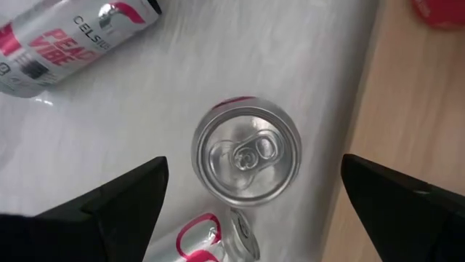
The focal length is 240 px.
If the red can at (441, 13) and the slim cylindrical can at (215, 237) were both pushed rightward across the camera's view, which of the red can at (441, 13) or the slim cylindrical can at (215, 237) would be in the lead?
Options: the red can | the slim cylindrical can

the red can

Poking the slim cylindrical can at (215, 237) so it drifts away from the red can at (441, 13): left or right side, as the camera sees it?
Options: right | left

right

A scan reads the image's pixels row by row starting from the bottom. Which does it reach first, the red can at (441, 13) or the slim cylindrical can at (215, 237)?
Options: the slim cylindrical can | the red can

the slim cylindrical can

